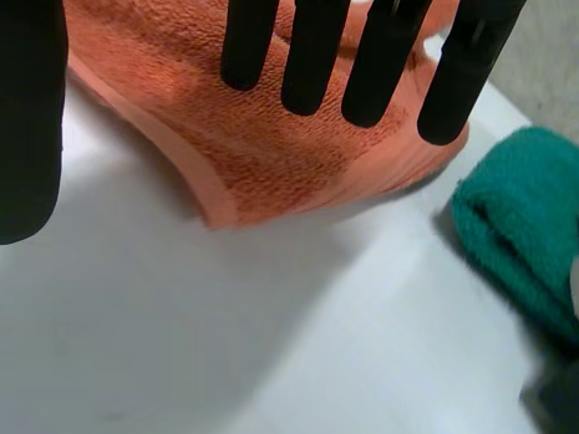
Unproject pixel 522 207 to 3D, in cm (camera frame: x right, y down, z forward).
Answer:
(10.6, -0.5, 23.2)

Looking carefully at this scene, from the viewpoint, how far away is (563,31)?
1.761ft

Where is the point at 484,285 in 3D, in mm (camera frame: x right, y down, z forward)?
(92, 32, 240)

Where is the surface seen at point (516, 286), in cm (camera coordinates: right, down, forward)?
(10.7, 3.3, 24.2)

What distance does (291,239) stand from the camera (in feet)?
0.642

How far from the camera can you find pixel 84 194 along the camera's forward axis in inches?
6.26

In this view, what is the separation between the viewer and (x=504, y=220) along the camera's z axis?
0.233 metres

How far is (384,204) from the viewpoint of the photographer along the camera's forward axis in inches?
9.44

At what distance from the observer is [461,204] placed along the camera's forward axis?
0.243 m

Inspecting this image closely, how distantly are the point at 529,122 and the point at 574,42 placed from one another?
9.0 centimetres

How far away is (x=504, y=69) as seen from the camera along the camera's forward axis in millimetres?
575

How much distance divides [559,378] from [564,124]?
447mm

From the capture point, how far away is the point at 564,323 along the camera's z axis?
0.233 m

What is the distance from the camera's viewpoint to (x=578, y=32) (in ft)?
1.744
